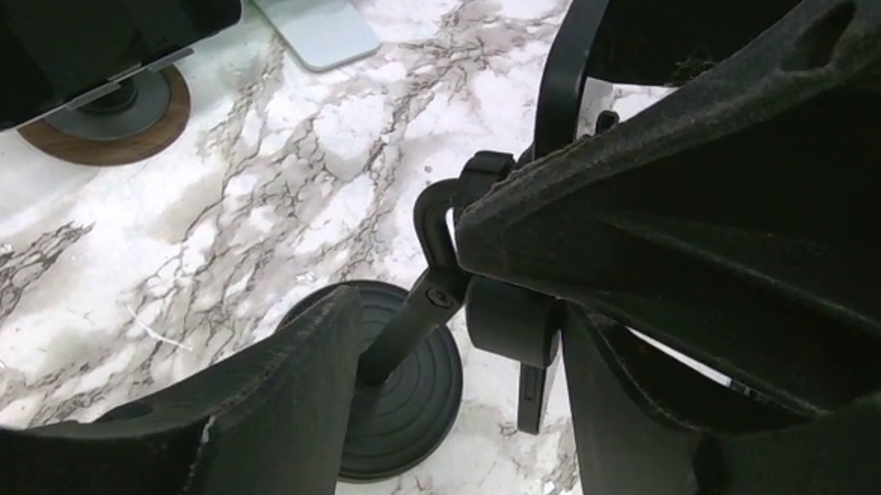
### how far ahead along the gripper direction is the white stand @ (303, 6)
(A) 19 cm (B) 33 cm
(B) 33 cm

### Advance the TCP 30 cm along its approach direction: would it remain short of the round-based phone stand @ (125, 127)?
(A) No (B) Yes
(A) No

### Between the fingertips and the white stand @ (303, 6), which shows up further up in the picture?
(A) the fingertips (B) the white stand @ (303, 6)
(B) the white stand @ (303, 6)

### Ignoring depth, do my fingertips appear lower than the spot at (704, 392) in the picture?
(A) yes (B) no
(B) no

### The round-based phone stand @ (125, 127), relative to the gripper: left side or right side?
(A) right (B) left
(B) left

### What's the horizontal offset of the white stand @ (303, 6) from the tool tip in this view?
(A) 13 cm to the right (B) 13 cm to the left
(B) 13 cm to the left

